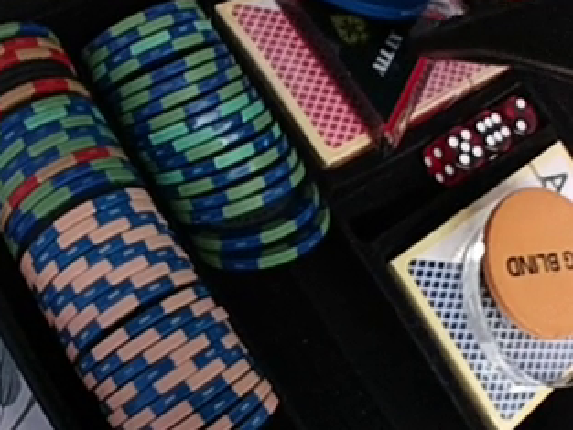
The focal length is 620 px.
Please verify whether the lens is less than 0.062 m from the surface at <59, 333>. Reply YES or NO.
NO
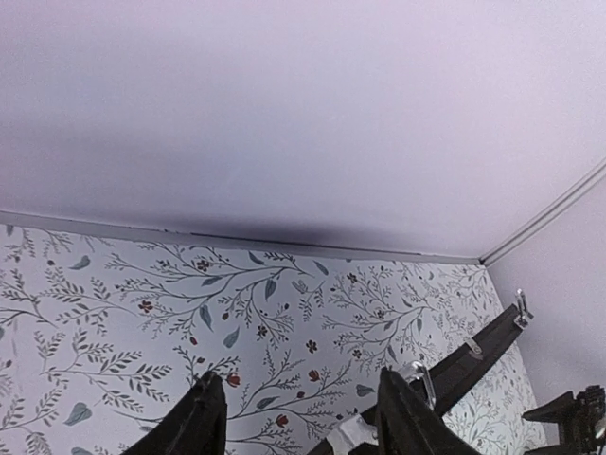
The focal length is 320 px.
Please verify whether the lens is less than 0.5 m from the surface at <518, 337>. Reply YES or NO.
NO
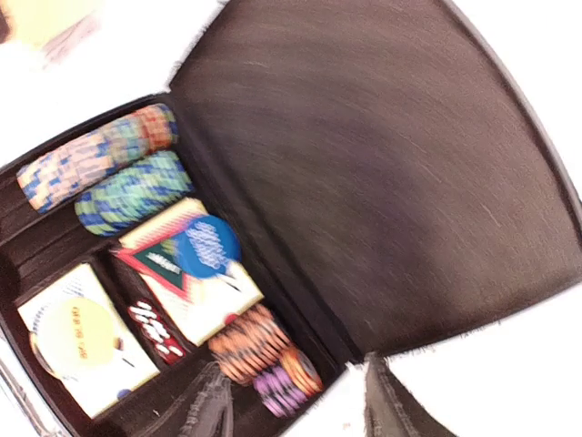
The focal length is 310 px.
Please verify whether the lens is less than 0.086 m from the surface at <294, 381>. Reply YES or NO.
NO
